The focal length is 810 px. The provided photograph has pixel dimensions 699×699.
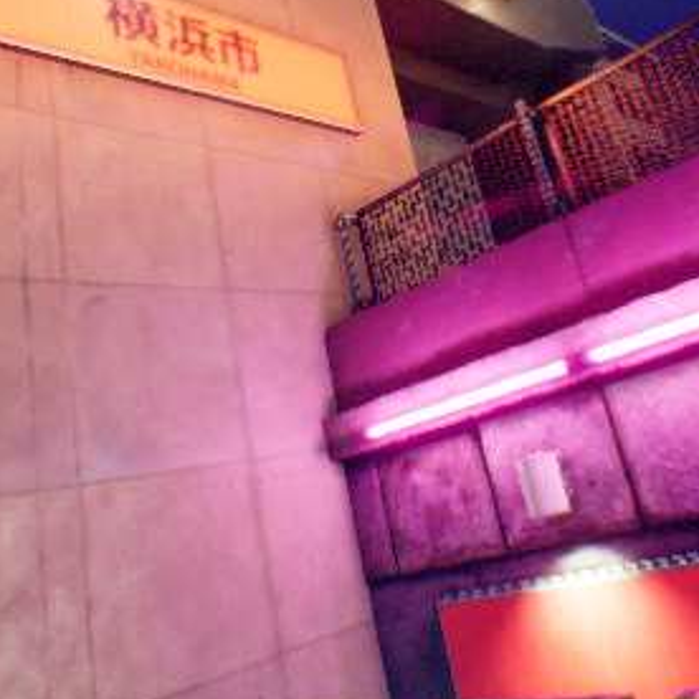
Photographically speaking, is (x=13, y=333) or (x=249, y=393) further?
(x=249, y=393)

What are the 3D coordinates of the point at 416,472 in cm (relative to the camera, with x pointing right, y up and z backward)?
(61, -99, -732)

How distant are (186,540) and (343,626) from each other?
5.50ft

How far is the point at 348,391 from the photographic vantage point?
26.3 ft

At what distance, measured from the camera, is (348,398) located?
8015 mm

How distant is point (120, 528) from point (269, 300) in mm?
2460

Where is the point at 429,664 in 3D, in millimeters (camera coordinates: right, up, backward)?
(700, -2511, -7337)

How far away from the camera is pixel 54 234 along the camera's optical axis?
21.7 feet

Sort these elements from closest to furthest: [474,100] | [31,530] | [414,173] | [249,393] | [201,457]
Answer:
[31,530]
[201,457]
[249,393]
[414,173]
[474,100]

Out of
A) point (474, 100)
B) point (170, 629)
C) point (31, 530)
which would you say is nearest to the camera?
point (31, 530)

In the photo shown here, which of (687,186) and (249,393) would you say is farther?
(249,393)

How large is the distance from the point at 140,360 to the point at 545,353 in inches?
127

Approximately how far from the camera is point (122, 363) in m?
6.73

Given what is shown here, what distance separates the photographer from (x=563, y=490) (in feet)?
19.7

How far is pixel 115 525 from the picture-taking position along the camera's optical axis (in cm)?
639

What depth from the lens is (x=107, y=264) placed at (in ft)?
22.5

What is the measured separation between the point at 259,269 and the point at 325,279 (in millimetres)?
835

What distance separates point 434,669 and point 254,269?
3771 mm

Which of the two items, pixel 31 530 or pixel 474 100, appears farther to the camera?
pixel 474 100

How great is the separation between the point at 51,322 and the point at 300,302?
2.49 m

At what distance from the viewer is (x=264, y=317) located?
782 cm

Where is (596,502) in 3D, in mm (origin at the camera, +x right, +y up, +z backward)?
(1806, -1061, -6075)

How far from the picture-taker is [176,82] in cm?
772
